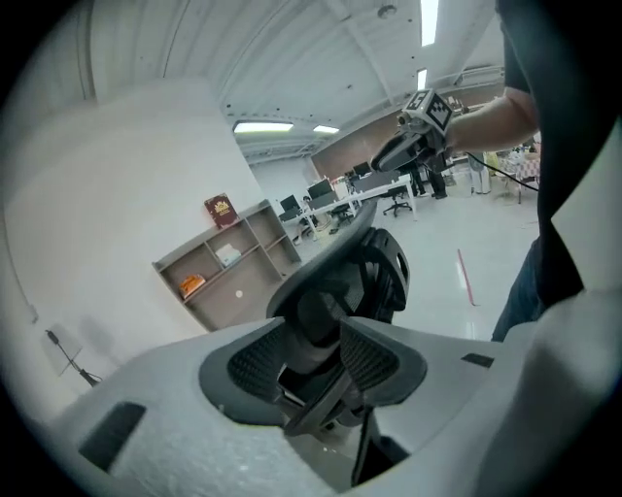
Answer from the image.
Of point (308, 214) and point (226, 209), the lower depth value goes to point (226, 209).
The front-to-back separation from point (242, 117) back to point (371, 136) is seven feet.
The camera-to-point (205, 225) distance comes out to three feet.
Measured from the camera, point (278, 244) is four feet away.
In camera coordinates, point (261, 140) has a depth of nine feet.
